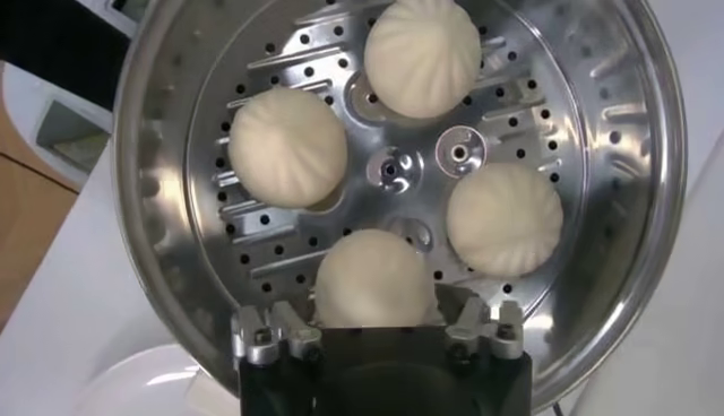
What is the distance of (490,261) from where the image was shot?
233 millimetres

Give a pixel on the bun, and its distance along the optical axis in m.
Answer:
(376, 279), 0.235 m

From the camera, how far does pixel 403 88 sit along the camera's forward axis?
0.746 feet

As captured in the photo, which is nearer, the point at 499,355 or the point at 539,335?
the point at 499,355

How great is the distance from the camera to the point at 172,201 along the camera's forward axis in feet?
0.757

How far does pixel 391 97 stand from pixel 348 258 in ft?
0.345

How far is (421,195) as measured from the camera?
256 mm

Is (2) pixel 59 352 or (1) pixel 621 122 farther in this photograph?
(2) pixel 59 352

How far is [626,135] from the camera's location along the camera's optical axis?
0.714 feet

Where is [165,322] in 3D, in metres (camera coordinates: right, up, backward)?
(-0.101, -0.055, -0.189)

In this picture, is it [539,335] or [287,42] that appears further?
[287,42]

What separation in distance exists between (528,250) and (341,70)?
171 mm

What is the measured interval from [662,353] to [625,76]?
37.2 cm

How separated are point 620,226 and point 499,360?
0.127m

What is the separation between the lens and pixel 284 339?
15.7 cm

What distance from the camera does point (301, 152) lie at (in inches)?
8.56

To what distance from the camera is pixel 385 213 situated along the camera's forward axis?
0.257 meters

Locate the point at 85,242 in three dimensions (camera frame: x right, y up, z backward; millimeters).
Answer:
(-301, -30, -398)
